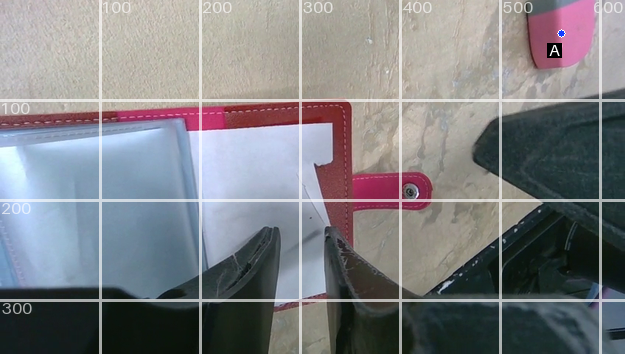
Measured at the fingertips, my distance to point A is 221mm.
